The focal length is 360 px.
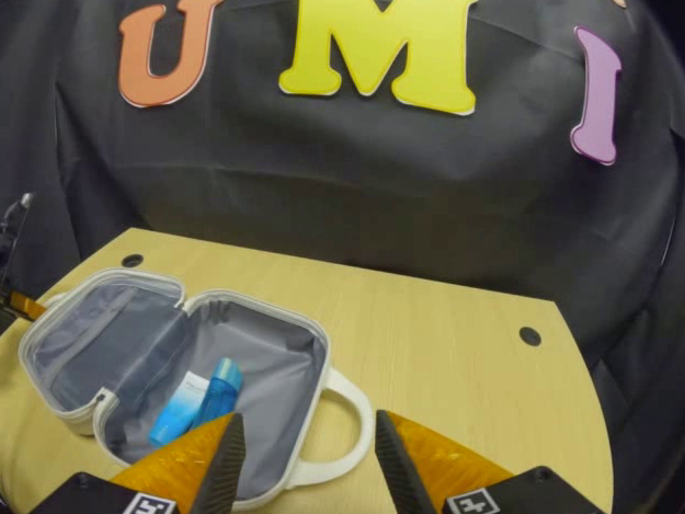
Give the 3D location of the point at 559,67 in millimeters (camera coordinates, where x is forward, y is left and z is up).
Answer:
(504, -424, 422)

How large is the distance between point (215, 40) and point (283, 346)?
2.225ft

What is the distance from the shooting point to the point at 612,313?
761mm

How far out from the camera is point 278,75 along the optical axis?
0.63 m

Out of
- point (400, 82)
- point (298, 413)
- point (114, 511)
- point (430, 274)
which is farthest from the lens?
point (430, 274)

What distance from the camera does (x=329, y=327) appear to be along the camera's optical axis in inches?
23.57

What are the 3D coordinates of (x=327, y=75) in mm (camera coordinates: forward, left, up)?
(618, 19, 402)

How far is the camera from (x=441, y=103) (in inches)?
23.98

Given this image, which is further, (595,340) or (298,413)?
(595,340)

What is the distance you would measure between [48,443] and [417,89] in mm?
870

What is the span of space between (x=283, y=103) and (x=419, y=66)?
27.7 centimetres

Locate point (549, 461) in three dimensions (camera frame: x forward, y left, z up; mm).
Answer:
(360, -303, -307)

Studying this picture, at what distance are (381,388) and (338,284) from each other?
289 mm

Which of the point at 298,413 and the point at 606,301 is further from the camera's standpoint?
the point at 606,301

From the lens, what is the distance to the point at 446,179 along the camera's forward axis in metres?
0.68

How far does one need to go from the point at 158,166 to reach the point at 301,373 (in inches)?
25.40

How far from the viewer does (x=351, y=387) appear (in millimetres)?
449

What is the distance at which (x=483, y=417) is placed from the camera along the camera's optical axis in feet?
1.45

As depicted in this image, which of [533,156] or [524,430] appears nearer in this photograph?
[524,430]

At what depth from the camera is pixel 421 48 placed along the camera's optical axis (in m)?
0.56

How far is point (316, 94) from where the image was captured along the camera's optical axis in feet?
2.09

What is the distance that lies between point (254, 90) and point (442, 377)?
0.69 meters

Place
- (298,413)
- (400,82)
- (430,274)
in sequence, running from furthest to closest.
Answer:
1. (430,274)
2. (400,82)
3. (298,413)
